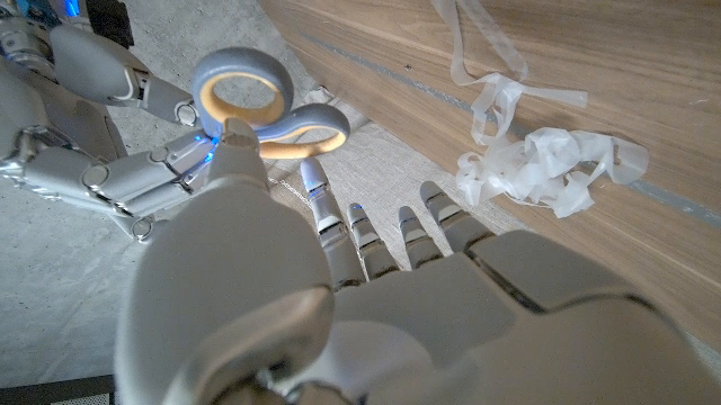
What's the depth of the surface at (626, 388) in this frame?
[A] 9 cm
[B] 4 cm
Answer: [B]
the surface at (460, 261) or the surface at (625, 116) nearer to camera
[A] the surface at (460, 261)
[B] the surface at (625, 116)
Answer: [A]
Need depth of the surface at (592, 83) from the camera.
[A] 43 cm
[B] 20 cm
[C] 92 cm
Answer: [B]
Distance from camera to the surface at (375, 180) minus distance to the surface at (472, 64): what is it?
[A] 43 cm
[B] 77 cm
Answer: [A]
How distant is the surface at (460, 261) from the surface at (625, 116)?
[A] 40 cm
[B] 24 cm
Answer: [B]
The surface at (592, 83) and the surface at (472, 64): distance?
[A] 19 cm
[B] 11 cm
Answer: [B]
